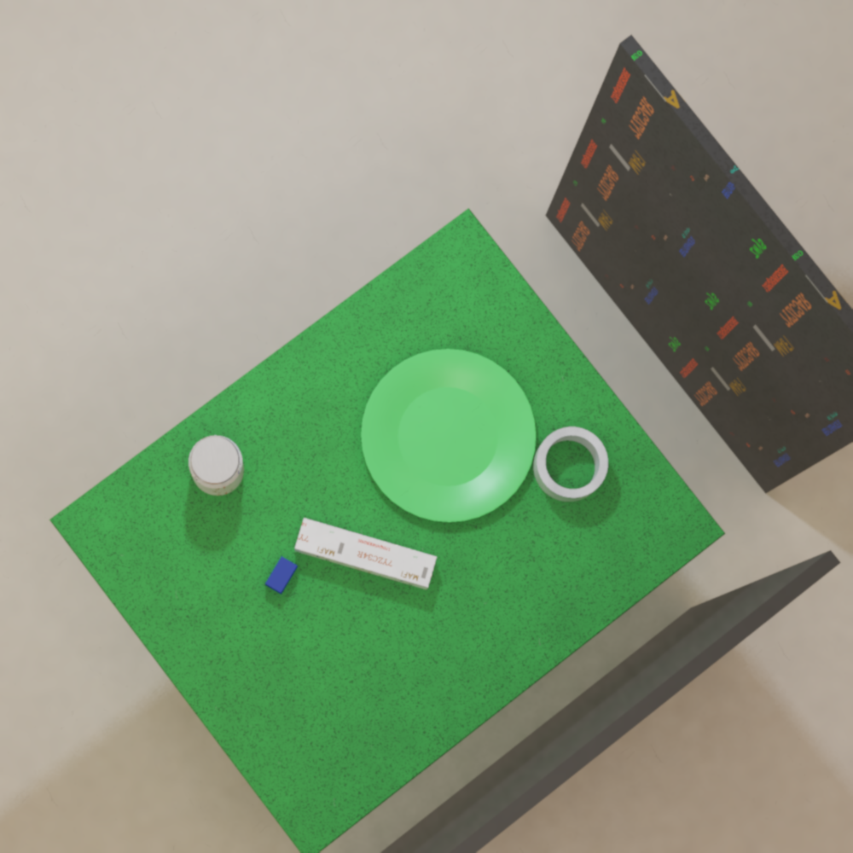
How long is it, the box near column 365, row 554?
It's 0.6ft long.

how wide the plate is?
I'd say 0.8ft.

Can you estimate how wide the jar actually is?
About 0.2ft, judging by the image.

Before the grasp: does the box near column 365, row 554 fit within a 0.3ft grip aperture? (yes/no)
yes

